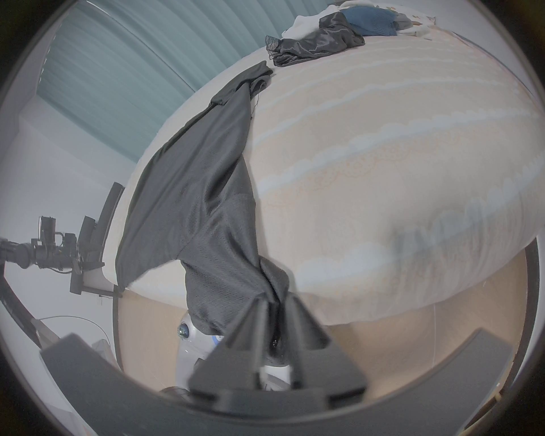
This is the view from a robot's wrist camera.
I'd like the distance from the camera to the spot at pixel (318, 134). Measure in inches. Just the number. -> 4.6
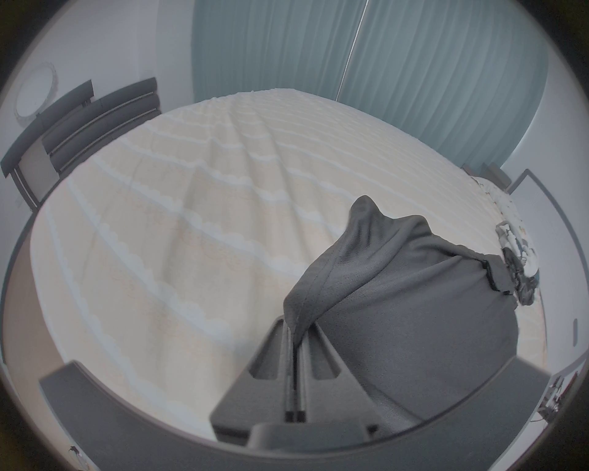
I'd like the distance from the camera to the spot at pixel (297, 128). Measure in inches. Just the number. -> 13.6
